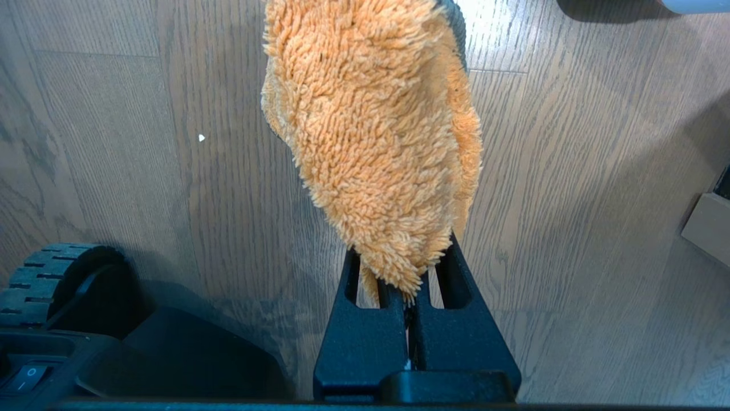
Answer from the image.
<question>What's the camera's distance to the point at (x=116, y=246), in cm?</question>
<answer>It's about 46.6 cm away.</answer>
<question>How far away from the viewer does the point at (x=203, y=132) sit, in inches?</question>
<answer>The depth is 15.7 in.</answer>
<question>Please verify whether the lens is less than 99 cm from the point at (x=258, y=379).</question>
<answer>Yes.</answer>
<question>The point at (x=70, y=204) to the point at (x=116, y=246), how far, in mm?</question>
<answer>roughly 71 mm</answer>
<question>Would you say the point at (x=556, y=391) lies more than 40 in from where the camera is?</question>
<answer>No.</answer>
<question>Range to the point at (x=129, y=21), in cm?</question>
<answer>Its depth is about 35.2 cm.</answer>
